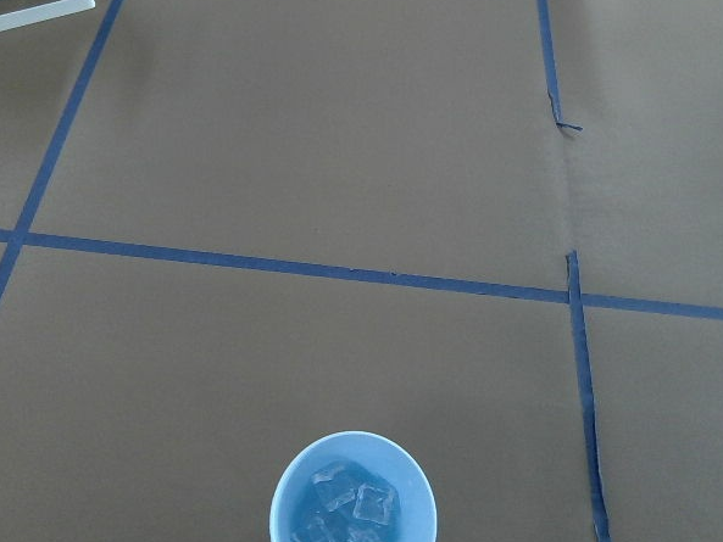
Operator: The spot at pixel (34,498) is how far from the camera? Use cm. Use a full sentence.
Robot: The spot at pixel (34,498) appears at a camera distance of 32.8 centimetres.
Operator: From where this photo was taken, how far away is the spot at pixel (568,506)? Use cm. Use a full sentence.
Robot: The spot at pixel (568,506) has a depth from the camera of 35.2 centimetres.
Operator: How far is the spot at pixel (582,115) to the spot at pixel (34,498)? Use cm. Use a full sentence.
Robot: The distance from the spot at pixel (582,115) to the spot at pixel (34,498) is 50.2 centimetres.
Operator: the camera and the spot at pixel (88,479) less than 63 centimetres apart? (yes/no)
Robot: Yes.
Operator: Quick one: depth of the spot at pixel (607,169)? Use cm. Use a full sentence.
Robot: In camera coordinates, the spot at pixel (607,169) has a depth of 47.6 centimetres.
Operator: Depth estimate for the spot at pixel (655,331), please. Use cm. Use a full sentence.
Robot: The camera is separated from the spot at pixel (655,331) by 41.1 centimetres.
